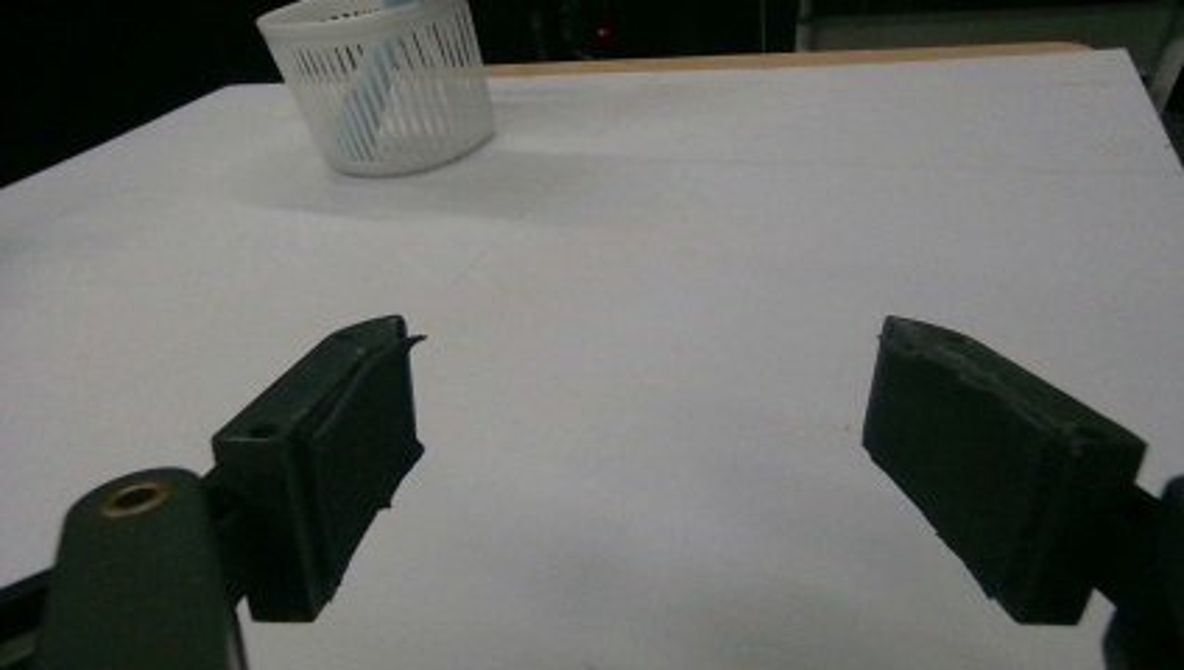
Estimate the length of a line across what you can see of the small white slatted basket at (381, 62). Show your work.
Physical size ~ 11.5 cm
Edges: (296, 101), (478, 59)
Apparent size = sqrt((478 - 296)**2 + (101 - 59)**2) = 187 px
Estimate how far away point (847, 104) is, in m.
0.361
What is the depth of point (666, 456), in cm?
18.2
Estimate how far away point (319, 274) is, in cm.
30.5
